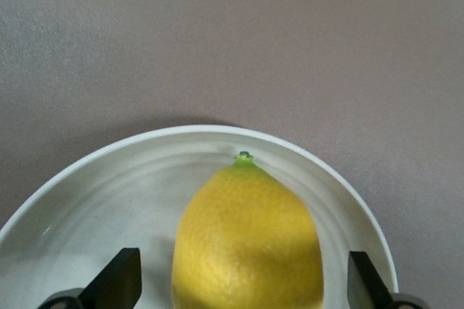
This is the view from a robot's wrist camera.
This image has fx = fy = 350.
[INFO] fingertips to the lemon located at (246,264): 0.044 m
